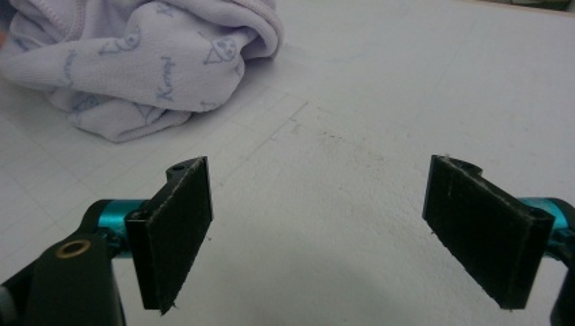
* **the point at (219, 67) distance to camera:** 20.1 centimeters.
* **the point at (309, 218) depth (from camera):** 15.6 centimeters.
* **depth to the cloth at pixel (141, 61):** 18.7 centimeters.
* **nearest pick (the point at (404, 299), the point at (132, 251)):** The point at (132, 251).
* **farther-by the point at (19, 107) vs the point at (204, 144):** 4.7 centimeters.
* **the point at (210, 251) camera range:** 14.6 centimeters.
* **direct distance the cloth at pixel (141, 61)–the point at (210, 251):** 12.8 centimeters.
